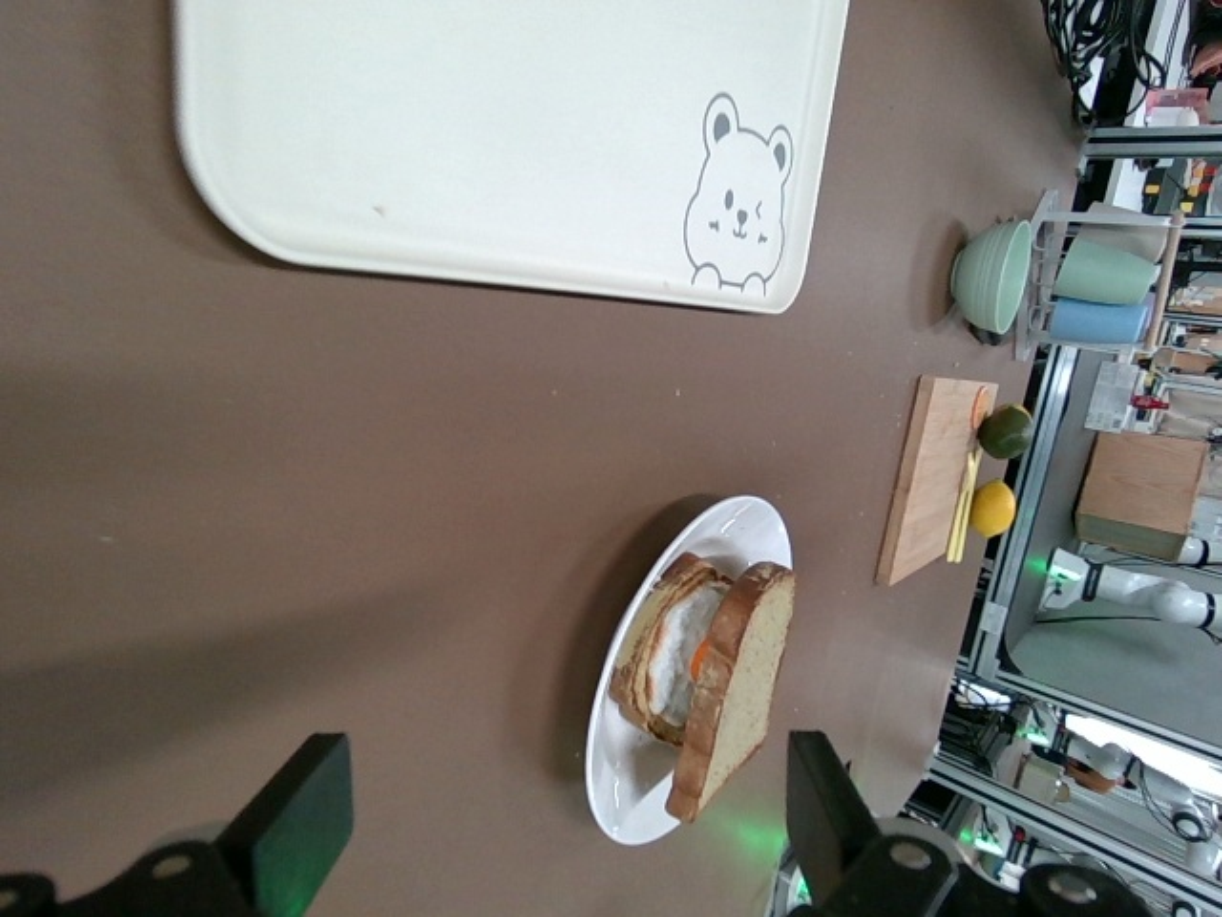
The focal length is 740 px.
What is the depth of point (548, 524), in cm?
36.3
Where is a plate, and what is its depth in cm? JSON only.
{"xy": [739, 533], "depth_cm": 47.3}
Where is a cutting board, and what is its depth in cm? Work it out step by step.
Pixel: (940, 440)
Endpoints: (913, 571), (959, 380)
Size in the image = √((959 - 913)² + (571 - 380)²) = 196 px
Actual size ≈ 23.8 cm
Distance from the camera = focal length · actual size / size in the image = 740 · 23.8 / 196 = 89.9 cm
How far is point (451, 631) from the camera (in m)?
0.328
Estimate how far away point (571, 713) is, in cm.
41.6
